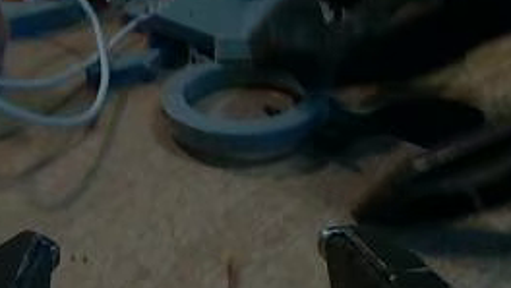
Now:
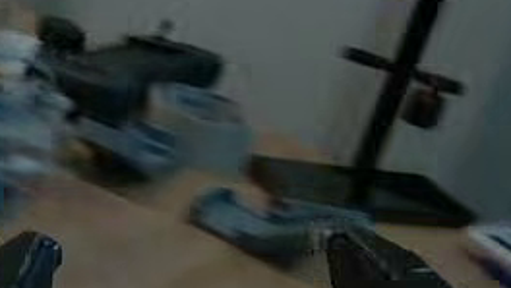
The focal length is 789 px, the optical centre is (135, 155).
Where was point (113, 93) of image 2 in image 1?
out of view
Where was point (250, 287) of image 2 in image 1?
[495, 68]
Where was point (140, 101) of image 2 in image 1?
out of view
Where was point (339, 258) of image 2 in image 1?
on the gripper
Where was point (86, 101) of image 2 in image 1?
out of view
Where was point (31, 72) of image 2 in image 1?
out of view
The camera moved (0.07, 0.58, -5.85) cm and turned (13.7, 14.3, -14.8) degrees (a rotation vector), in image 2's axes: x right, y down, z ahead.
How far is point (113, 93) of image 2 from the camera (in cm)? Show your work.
Match in image 1: out of view, so can't triangulate
Depth ≈ 54.9 cm
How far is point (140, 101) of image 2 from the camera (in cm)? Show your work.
Match in image 1: out of view, so can't triangulate
Depth ≈ 57.9 cm
